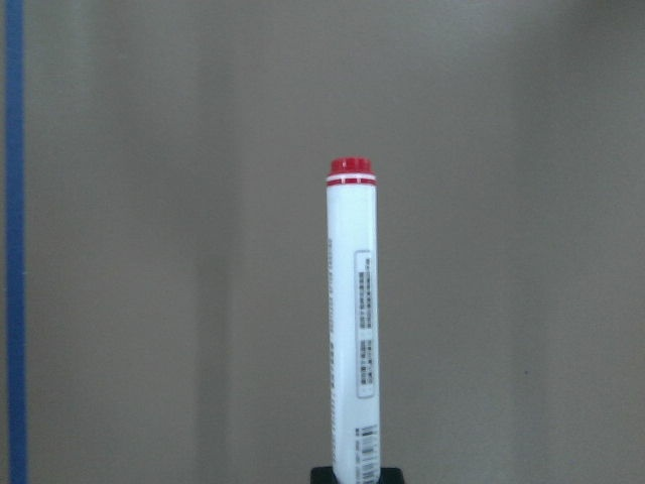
Estimate depth: point <456, 301>.
Roughly 29.5 cm.
Need depth of point <511, 263> from the camera.
Roughly 29.6 cm.
Estimate how far from the lens point <610, 225> is.
Roughly 29.8 cm.
